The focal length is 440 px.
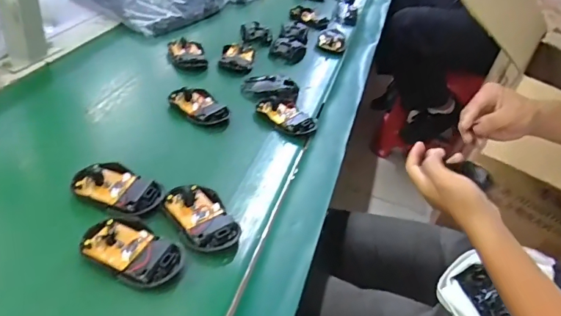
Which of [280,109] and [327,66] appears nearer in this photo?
[280,109]

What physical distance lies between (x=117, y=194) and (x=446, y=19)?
1.525m

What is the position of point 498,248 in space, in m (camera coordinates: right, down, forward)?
(0.234, 0.097, 0.469)

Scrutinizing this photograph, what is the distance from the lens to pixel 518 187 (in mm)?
885

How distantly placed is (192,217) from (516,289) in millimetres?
345

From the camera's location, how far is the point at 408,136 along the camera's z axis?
6.203ft

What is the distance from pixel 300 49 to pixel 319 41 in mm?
80

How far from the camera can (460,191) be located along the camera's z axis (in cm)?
48.8

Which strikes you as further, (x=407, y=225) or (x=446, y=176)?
(x=407, y=225)

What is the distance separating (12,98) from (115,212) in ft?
0.929

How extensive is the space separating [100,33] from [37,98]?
20.7cm

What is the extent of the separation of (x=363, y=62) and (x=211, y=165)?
0.370 metres

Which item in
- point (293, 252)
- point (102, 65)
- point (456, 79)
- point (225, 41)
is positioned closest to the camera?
point (293, 252)

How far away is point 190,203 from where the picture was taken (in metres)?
0.463

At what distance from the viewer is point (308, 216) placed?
486mm

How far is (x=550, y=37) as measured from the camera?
103.5cm

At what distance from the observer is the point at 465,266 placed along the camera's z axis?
626mm

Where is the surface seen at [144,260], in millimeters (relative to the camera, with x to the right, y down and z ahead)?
(-124, 93, 396)

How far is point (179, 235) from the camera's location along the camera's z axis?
437mm

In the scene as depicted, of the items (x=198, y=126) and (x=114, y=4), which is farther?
(x=114, y=4)

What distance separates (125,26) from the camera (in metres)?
0.790

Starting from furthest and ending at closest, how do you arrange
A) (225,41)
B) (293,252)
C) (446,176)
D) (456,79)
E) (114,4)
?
(456,79) > (225,41) > (114,4) > (446,176) > (293,252)

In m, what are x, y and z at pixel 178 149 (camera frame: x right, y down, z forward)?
(-0.144, -0.012, 0.615)
